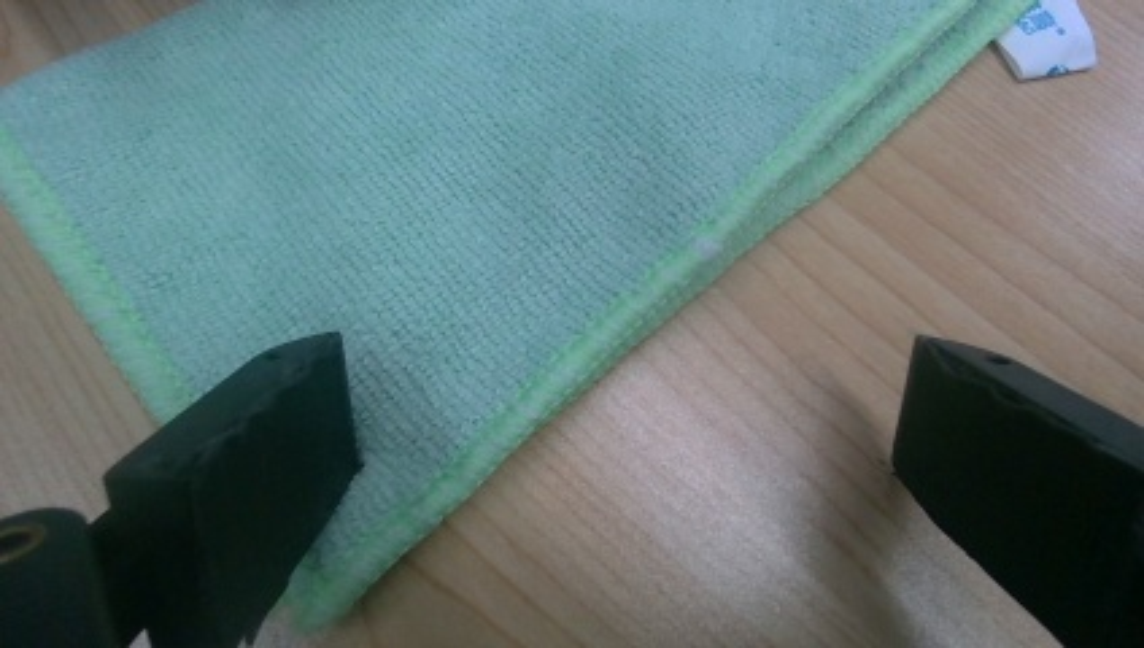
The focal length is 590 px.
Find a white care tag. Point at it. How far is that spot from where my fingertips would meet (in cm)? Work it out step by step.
Where the fingertips would meet: pixel (617, 357), depth ≈ 11.2 cm
White care tag: pixel (1045, 47), depth ≈ 13.8 cm
Ahead = object depth − fingertip depth = 13.8 − 11.2 = 2.6 cm
Right of the fingertips ≈ 10.4 cm
Down from the fingertips ≈ -7.2 cm
Total distance = √(ahead² + right² + down²) = √(2.6² + 10.4² + (-7.2)²) = 12.9 cm
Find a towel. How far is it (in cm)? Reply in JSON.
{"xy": [460, 182], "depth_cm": 11.9}
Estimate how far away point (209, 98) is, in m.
0.13
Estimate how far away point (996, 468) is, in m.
0.07
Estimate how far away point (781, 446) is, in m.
0.10
